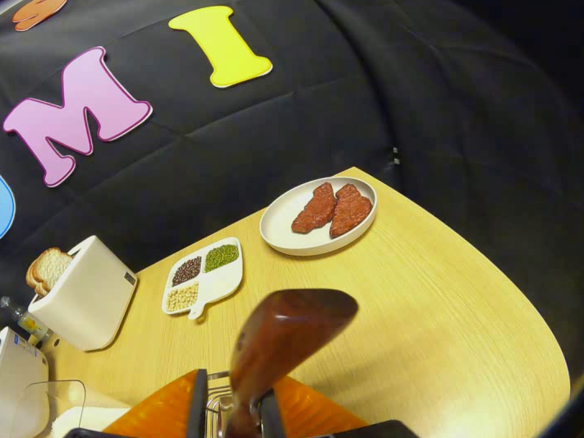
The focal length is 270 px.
The straight-line distance between the plate @ (284, 224) and the toaster @ (84, 302) is 386 millimeters.
Looking through the camera, the plate @ (284, 224) is about 447 millimeters away.
The wooden spoon @ (274, 356) sits 74 millimeters from the camera.
Measured point to point, the divided dish @ (204, 275) and the wooden spoon @ (274, 356) are 360 millimeters apart.
Of the spot at pixel (242, 239) and the divided dish @ (204, 275), the camera is closer to the divided dish @ (204, 275).
Subtracting the depth of the bench @ (439, 339) from that of the toaster @ (84, 302) gives 130 millimeters.
The distance between the lens and the spot at pixel (403, 103) is 631 millimeters.
From where the picture was taken, the spot at pixel (74, 304) is about 303 millimeters away.
